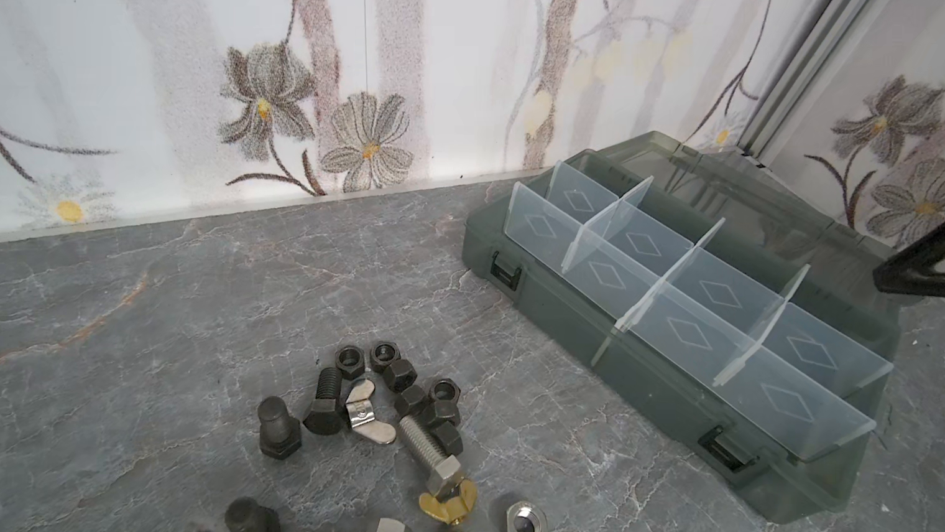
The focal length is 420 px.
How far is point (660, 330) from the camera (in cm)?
33.3
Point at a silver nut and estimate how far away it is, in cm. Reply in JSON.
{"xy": [524, 515], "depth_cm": 25.1}
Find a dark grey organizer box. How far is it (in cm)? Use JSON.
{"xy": [789, 486], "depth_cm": 24.1}
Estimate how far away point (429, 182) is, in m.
0.504
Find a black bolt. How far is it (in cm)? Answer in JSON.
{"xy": [325, 417], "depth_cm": 26.1}
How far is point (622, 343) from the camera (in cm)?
29.0
